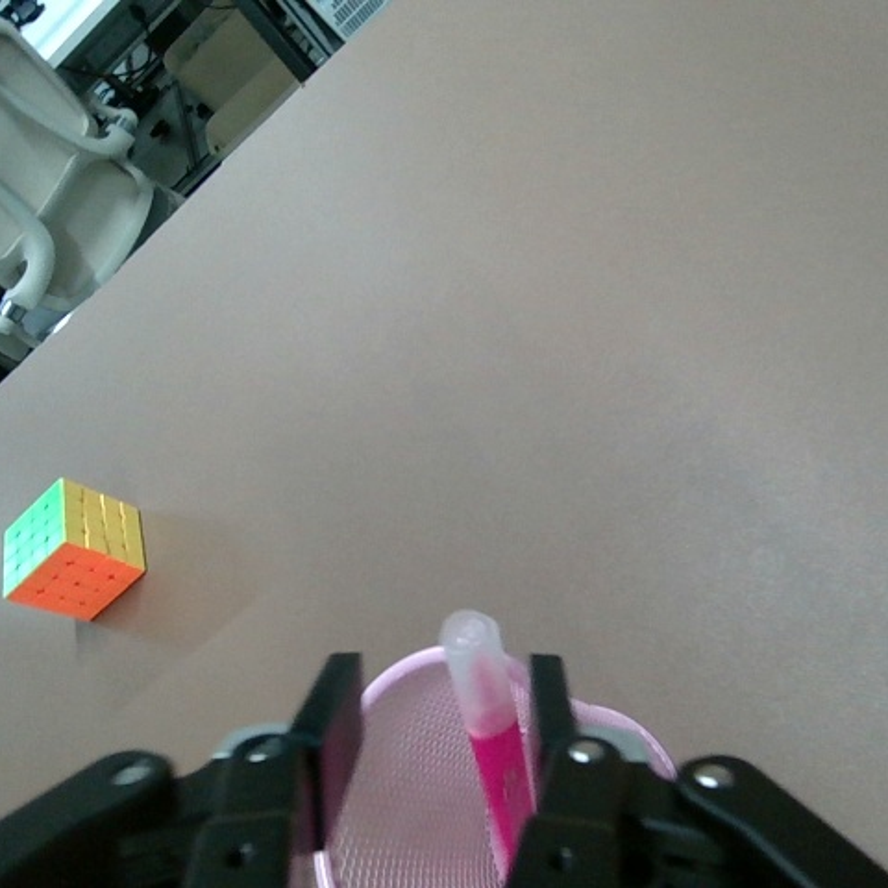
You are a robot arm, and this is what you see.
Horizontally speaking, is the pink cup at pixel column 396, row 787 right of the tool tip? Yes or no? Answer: no
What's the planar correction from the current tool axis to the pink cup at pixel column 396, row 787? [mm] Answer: Shift 19 mm left and 54 mm down.
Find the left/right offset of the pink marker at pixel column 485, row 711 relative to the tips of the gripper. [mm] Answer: 10 mm right, more or less.
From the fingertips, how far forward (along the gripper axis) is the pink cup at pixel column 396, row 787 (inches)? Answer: Approximately 2.6 in.
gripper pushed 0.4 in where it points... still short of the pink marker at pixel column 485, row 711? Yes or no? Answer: yes
